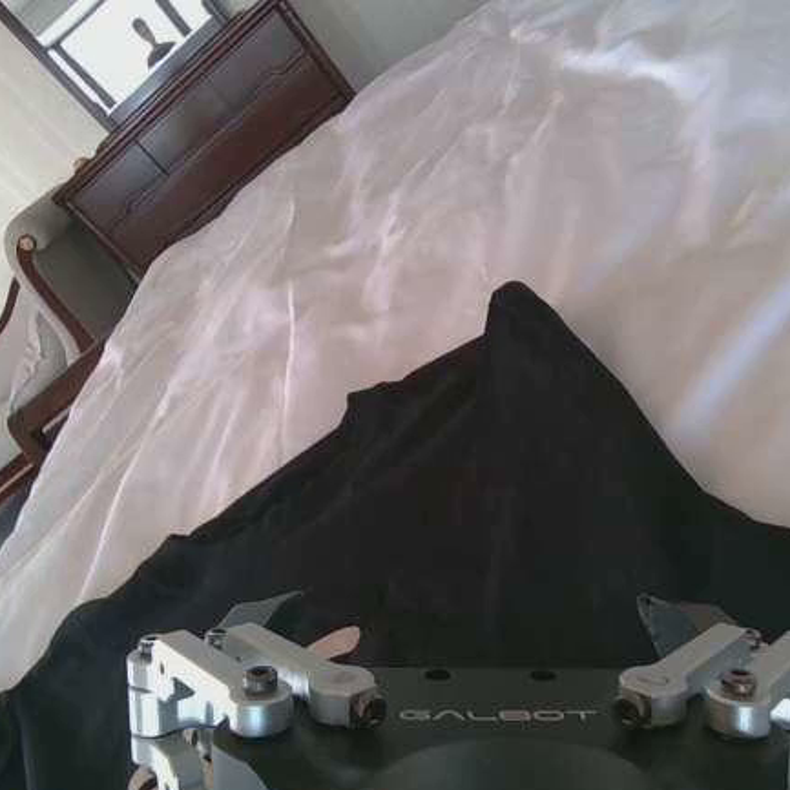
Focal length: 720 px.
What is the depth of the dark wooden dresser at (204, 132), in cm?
261.6
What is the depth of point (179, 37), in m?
2.710
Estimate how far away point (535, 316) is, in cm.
37.4
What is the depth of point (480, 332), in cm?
45.1
